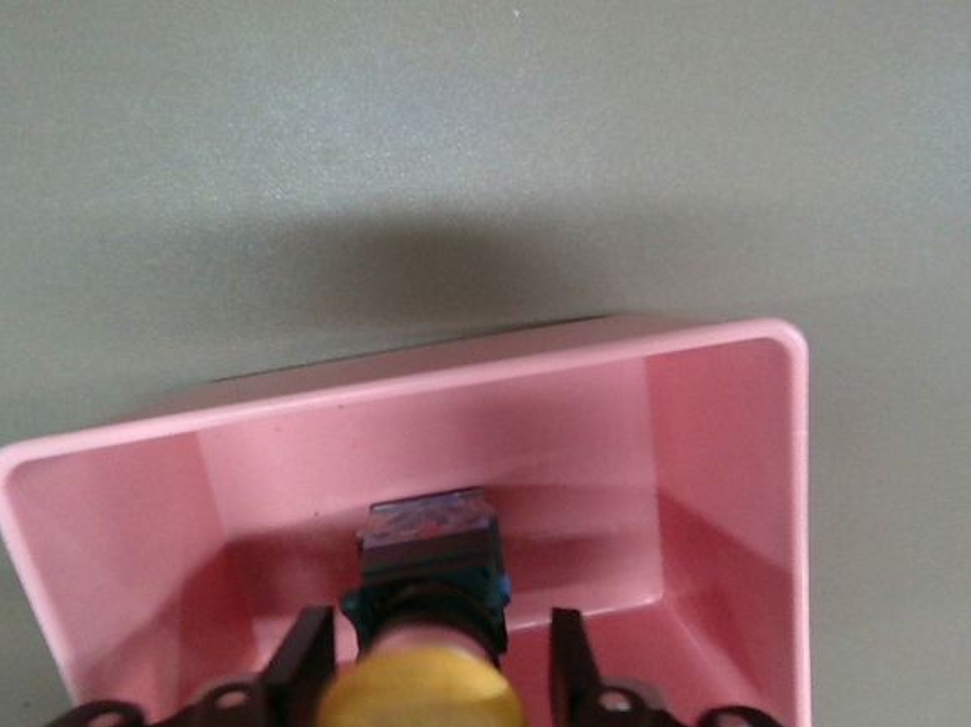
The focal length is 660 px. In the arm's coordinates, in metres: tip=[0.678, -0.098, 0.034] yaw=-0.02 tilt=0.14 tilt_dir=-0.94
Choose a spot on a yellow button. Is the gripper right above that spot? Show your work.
Yellow button: pixel (423, 724)
Spot straight below the gripper: (441, 576)
Error right in the picture ≈ -0.004 m
Error up in the picture ≈ 0.019 m, after correcting for the viewing angle (in raw pixels, the point is below the landing spot)
Picture right, in the arm's axes = (cos(yaw), sin(yaw)) = (cos(-0.02), sin(-0.02)) = (1.000, -0.020)
Picture up, in the arm's axes = (-sin(yaw), cos(yaw)) = (0.020, 1.000)
Move = error right * picture right + error up * picture up = -0.004 * (1.000, -0.020) + 0.019 * (0.020, 1.000) = (-0.004, 0.019) m
New position = tip + move = (0.678, -0.098) + (-0.004, 0.019) = (0.674, -0.079) m
Length of the move = sqrt((-0.004)^2 + 0.019^2) = 0.019 m
Lined up (within 0.02 m)? 0.019 < 0.02, so yes
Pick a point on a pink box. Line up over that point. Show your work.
Pink box: pixel (632, 446)
Spot straight below the gripper: (441, 576)
Error right in the picture ≈ 0.058 m
Error up in the picture ≈ 0.039 m
Picture right, in the arm's axes = (cos(yaw), sin(yaw)) = (cos(-0.02), sin(-0.02)) = (1.000, -0.020)
Picture up, in the arm's axes = (-sin(yaw), cos(yaw)) = (0.020, 1.000)
Move = error right * picture right + error up * picture up = 0.058 * (1.000, -0.020) + 0.039 * (0.020, 1.000) = (0.059, 0.038) m
New position = tip + move = (0.678, -0.098) + (0.059, 0.038) = (0.737, -0.060) m
Length of the move = sqrt(0.059^2 + 0.038^2) = 0.070 m
Lined up already (within 0.02 m)? 0.070 >= 0.02, so no
